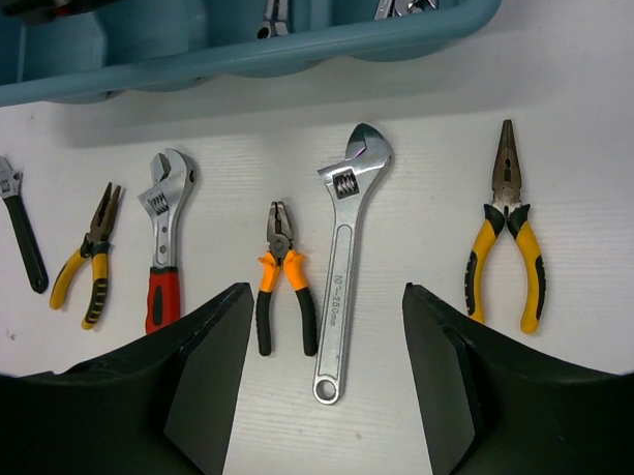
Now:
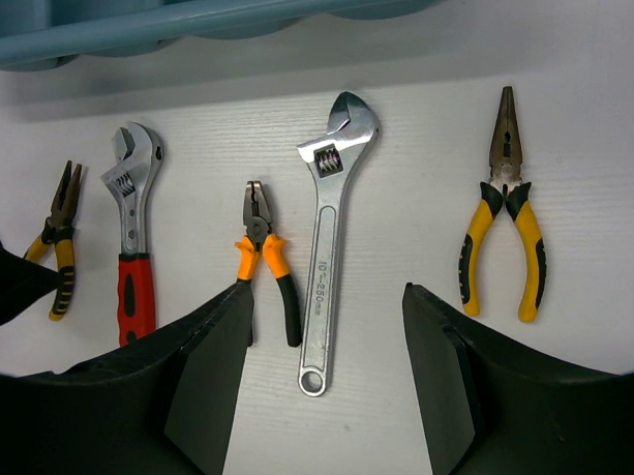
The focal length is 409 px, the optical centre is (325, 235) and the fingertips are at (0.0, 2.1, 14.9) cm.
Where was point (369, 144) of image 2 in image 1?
[383, 169]
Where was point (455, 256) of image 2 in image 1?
[461, 271]
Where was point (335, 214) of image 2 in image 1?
[351, 232]
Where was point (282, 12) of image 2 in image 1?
[309, 54]
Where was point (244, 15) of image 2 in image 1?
[276, 56]
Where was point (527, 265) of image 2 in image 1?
[528, 280]
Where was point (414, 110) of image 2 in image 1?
[423, 140]
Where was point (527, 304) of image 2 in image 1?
[529, 316]
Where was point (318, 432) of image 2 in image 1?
[330, 439]
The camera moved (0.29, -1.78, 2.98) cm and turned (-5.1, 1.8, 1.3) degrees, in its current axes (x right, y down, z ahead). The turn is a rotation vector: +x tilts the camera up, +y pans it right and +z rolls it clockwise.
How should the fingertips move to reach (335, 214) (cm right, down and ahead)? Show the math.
Match in image 1: (351, 232)
Lens distortion: small
Corrected for the turn = (351, 232) rotated by (5.1, -1.8, -1.3) degrees = (338, 195)
Shift in y = 195 - 214 = -19 px
Pixels from centre = 195 - 235 = -40 px
Depth = (focal length · move down - pixels from centre · move ahead) / shift = (409 · (-1.78) - (-40) · 2.98) / (-19) = (-728.02 - (-119.2)) / (-19) = -608.82 / (-19) = 32.0 cm
Right of the camera = (x - centre x) · depth / focal length = (335 - 325) · 32.0 / 409 = 0.8 cm
Down from the camera = (y - centre y) · depth / focal length = (214 - 235) · 32.0 / 409 = -1.6 cm
Offset = (right, down, depth) - fingertips = (0.8, -1.6, 32.0) - (0.0, 2.1, 14.9) = (0.8, -3.7, 17.1) cm
Is that point where the fingertips would close? no
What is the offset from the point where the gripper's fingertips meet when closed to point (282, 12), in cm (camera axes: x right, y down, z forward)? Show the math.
Match in image 1: (309, 54)
Lens distortion: small
Corrected for the turn = (309, 54) rotated by (5.1, -1.8, -1.3) degrees = (290, 9)
Shift in x = 290 - 282 = 8 px, too small to triangulate
Depth ≈ 25.1 cm
Right of the camera = (x - centre x) · depth / focal length = (282 - 325) · 25.1 / 409 = -2.6 cm
Down from the camera = (y - centre y) · depth / focal length = (12 - 235) · 25.1 / 409 = -13.7 cm
Offset = (right, down, depth) - fingertips = (-2.6, -13.7, 25.1) - (0.0, 2.1, 14.9) = (-2.6, -15.8, 10.2) cm
Is that point where the fingertips would close? no
